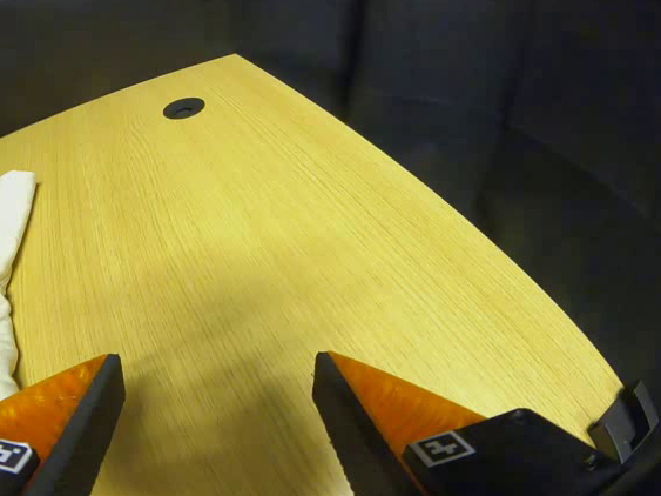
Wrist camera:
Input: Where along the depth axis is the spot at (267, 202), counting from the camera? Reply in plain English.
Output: Estimated at 31 cm.
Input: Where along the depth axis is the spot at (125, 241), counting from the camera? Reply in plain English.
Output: Estimated at 27 cm.
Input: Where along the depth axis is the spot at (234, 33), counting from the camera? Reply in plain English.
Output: Estimated at 49 cm.
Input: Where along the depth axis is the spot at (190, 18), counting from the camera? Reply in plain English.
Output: Estimated at 42 cm.
